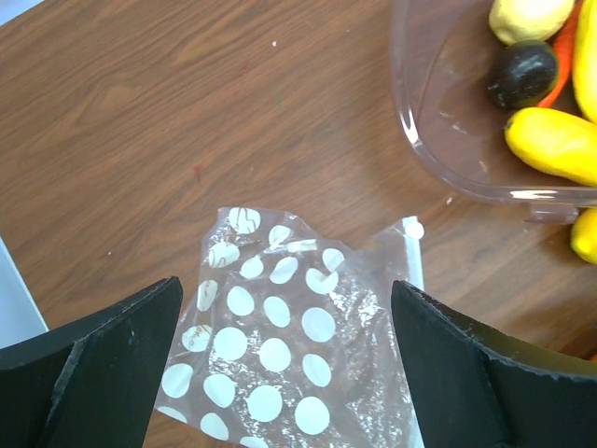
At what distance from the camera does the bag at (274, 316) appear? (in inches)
The camera is 12.6 inches from the bag at (274, 316).
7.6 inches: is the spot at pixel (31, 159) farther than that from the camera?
yes
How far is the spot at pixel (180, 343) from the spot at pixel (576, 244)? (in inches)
I get 15.6 inches.
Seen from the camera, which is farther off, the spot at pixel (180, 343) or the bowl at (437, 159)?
The bowl at (437, 159), I'd say.
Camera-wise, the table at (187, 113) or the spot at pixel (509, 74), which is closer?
The spot at pixel (509, 74) sits closer.
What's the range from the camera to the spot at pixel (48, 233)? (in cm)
Estimated at 41.3 centimetres.
